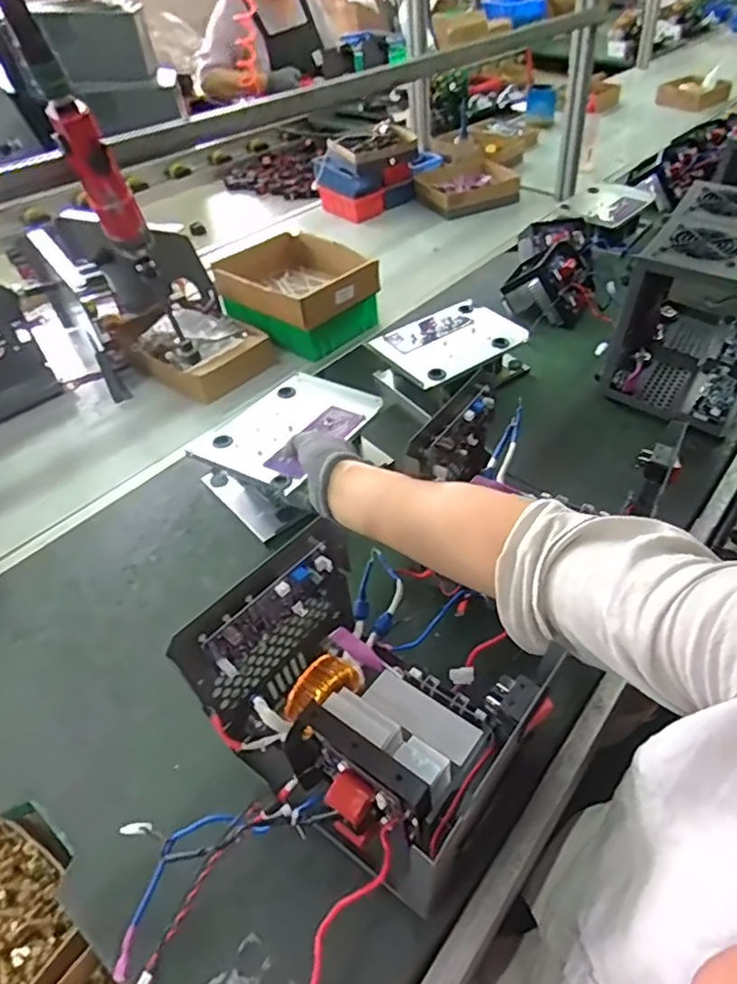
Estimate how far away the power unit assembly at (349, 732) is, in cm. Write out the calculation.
Edge pixels: (175, 634), (483, 816)
True size ≈ 27.4 cm
Size in the image = √((483 - 175)² + (816 - 634)²) = 358 px
Focal length ≈ 600 px
Distance from the camera = focal length · true size / size in the image = 600 · 27.4 / 358 = 45.9 cm
